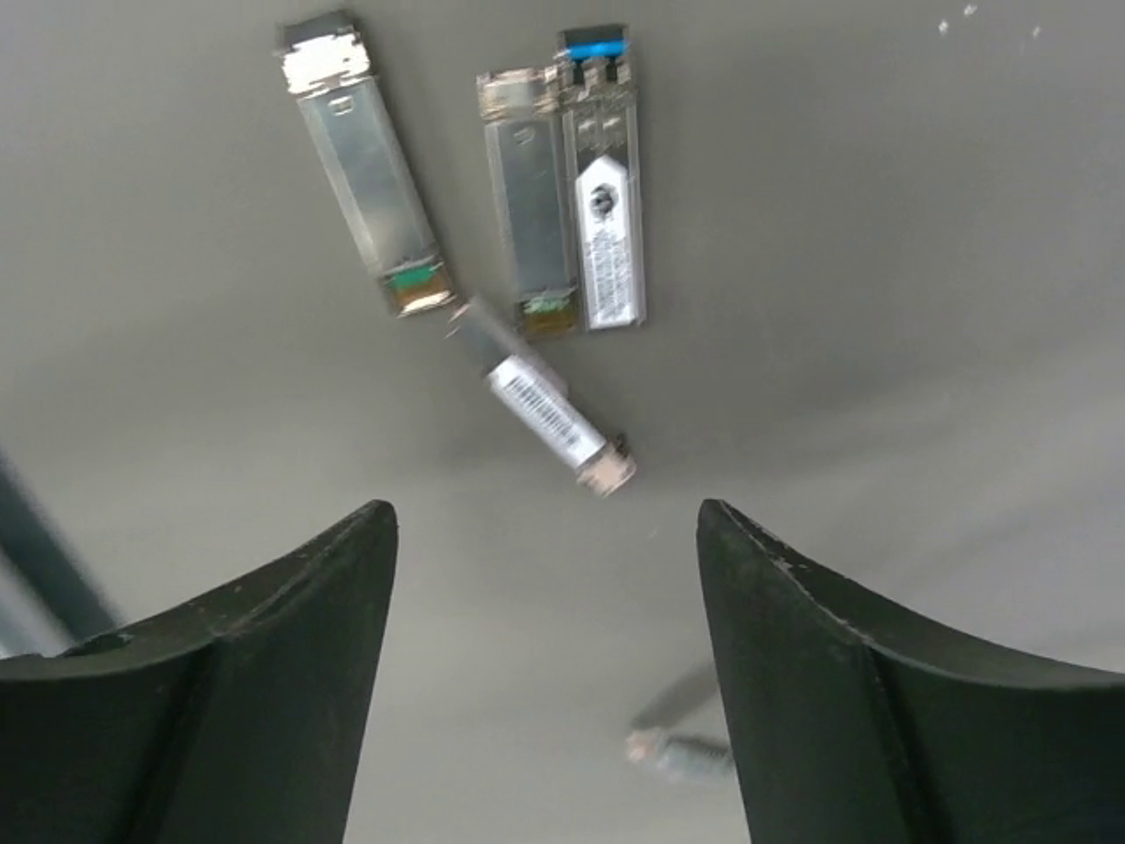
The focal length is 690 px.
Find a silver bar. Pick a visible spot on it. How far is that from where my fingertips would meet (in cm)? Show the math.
Where the fingertips would meet: pixel (544, 521), depth ~ 14.9 cm
Silver bar: pixel (326, 62), depth ~ 12.8 cm
Forward = object depth - fingertip depth = 12.8 - 14.9 = -2.1 cm
Right of the fingertips ~ -4.1 cm
Down from the fingertips ~ -8.9 cm
Distance = sqrt(forward**2 + right**2 + down**2) = sqrt((-2.1)**2 + (-4.1)**2 + (-8.9)**2) = 10.0 cm
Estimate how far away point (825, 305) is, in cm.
15.9
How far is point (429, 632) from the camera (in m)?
0.20
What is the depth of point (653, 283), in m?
0.16
